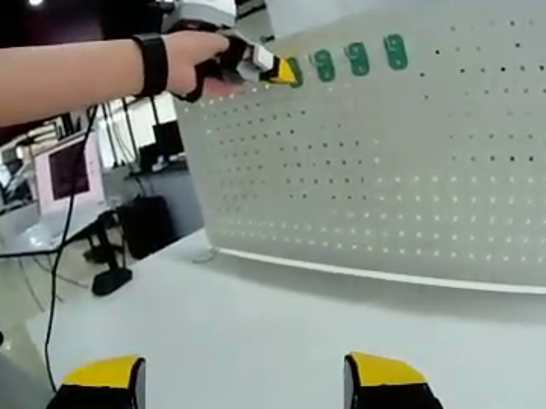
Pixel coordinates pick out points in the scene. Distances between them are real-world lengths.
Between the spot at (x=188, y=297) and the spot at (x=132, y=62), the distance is 396 mm.
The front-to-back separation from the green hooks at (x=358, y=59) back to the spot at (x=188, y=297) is 144 mm.
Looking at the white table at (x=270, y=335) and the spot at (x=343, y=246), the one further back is the spot at (x=343, y=246).
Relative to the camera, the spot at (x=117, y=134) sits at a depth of 5350 mm.
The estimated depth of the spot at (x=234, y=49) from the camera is 323 mm.
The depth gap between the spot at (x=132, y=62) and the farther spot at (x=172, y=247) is 526 mm.
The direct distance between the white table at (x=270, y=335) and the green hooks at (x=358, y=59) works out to 370 mm.
